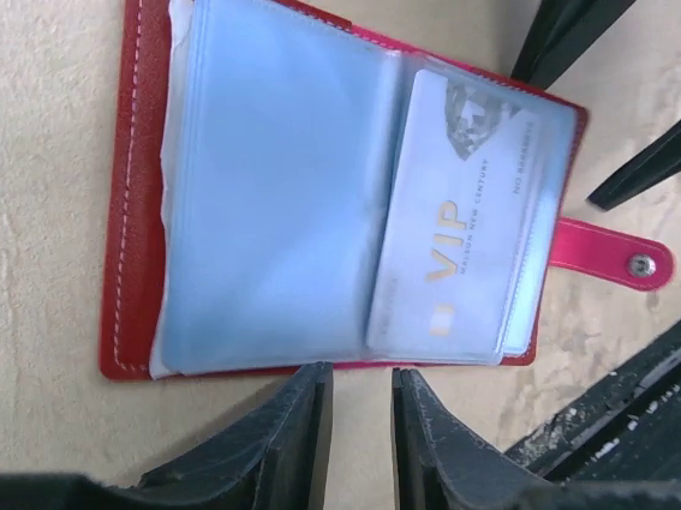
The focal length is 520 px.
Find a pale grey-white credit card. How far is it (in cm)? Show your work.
Pixel: (460, 210)
Edge pixels: (432, 361), (484, 86)
Apparent span = √((484 − 432)² + (361 − 86)²) = 280 px
True span ≈ 9.3 cm
Depth = focal length × true span ÷ apparent span = 520 × 9.3 ÷ 280 = 17.3 cm
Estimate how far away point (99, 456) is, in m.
0.13
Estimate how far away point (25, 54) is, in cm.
11.4
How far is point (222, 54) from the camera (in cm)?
12.6
